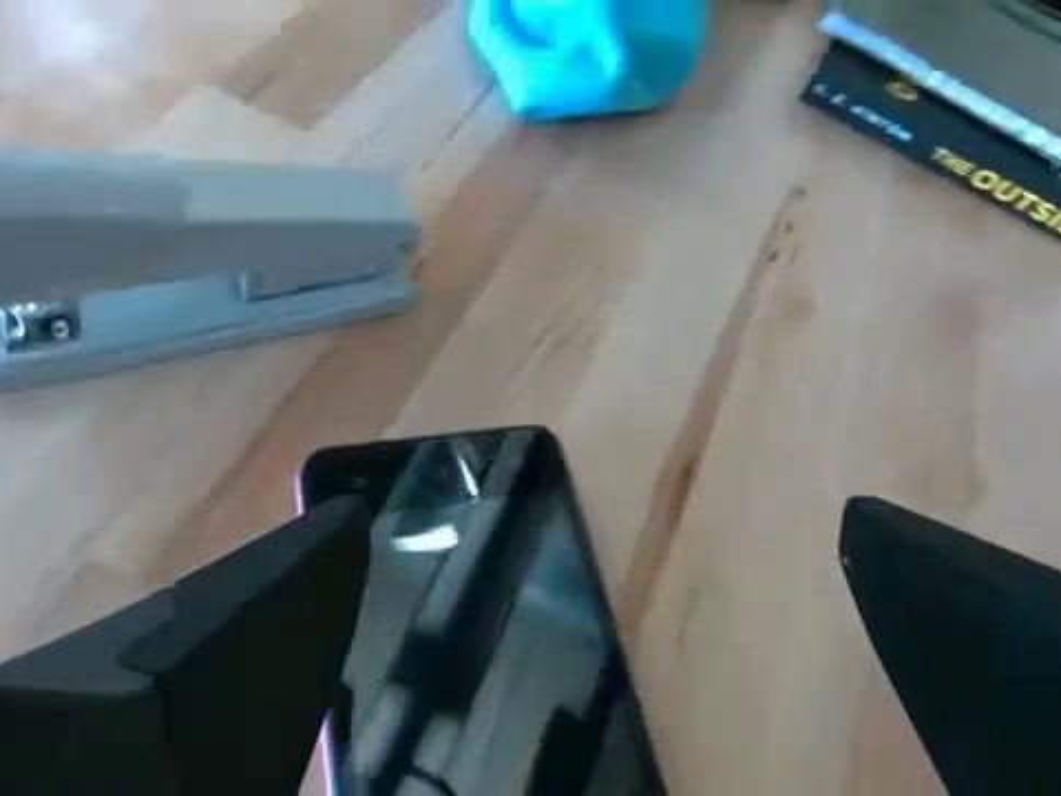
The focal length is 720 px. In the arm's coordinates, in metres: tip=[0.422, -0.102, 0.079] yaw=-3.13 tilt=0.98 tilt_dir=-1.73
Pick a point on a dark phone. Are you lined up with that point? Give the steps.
Dark phone: at (474, 609)
Where the gripper would land if lowered straight down: (498, 664)
Offset right in the image ≈ -0.006 m
Offset up in the image ≈ 0.013 m
Image right, in the arm's axes = (cos(yaw), sin(yaw)) = (cos(-3.13), sin(-3.13)) = (-1.000, -0.012)
Image up, in the arm's axes = (-sin(yaw), cos(yaw)) = (0.012, -1.000)
Move = offset right · image right + offset up · image up = -0.006 · (-1.000, -0.012) + 0.013 · (0.012, -1.000) = (0.006, -0.013) m
Goal = tip + move = (0.422, -0.102) + (0.006, -0.013) = (0.428, -0.115) m
Distance to move = √(0.006² + (-0.013)²) = 0.014 m
Lined up (within 0.02 m)? 0.014 < 0.02, so yes
